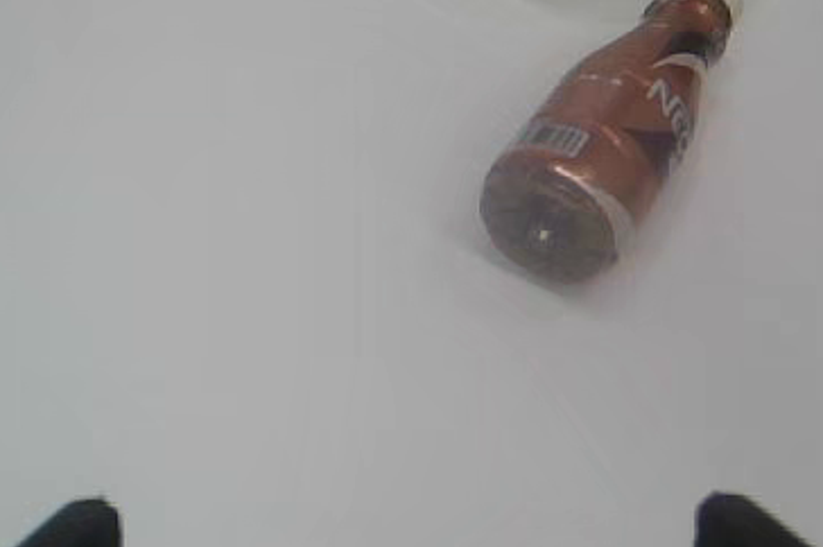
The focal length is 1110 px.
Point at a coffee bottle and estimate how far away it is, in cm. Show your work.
Pixel: (609, 154)
Opposite edges: (555, 88), (675, 165)
Apparent span = √((675 − 555)² + (165 − 88)²) = 143 px
True span ≈ 5.3 cm
Depth = focal length × true span / apparent span = 1110 × 5.3 / 143 = 41.1 cm
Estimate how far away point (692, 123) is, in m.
0.429
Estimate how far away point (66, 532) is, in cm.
10.8
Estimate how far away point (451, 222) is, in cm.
44.2
